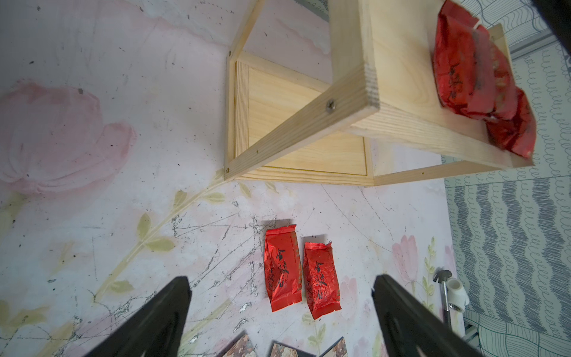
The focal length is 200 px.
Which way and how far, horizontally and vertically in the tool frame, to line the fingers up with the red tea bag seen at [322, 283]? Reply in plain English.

Shift 2.4 inches to the right and 7.3 inches down.

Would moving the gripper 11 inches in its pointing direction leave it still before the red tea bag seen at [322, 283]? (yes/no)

no

